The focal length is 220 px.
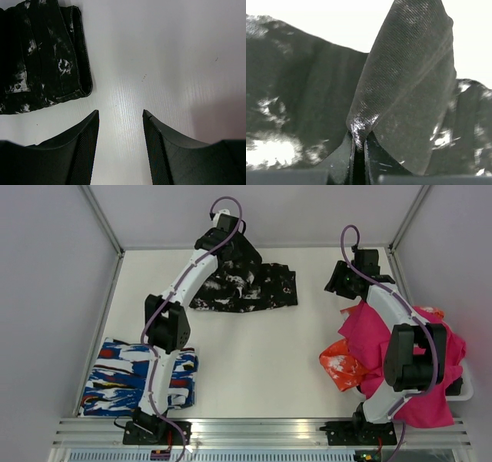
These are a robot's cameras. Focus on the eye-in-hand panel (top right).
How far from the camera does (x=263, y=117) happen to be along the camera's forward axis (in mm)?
228

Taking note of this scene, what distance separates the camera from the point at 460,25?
32.2cm

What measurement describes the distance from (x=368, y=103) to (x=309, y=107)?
141 mm

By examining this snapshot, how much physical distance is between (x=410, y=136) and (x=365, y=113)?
0.09 meters

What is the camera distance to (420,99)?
0.18 meters

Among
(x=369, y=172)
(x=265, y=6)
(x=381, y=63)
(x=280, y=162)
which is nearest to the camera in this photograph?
(x=369, y=172)

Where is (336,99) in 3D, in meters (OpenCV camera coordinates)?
(-0.037, 0.008, 0.252)

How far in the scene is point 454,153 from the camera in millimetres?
295

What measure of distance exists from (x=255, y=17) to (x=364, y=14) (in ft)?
0.43

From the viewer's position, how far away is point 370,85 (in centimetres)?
12.1

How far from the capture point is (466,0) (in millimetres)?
328

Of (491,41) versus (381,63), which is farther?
(491,41)

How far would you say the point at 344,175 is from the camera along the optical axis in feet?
0.23

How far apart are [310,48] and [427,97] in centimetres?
13.8

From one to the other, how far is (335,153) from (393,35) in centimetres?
7.0

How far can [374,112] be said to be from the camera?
0.397 ft

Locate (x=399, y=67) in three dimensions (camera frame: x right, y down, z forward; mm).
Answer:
(17, -14, 127)

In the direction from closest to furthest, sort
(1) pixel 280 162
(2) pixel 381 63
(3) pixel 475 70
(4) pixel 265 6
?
(2) pixel 381 63
(1) pixel 280 162
(4) pixel 265 6
(3) pixel 475 70

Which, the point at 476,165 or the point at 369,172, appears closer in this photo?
the point at 369,172

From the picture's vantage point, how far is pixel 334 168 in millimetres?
79

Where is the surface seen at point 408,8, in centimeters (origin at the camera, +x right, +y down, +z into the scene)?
(2.2, -4.6, 12.6)

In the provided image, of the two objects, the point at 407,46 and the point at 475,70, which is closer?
the point at 407,46

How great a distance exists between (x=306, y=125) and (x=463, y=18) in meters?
0.26
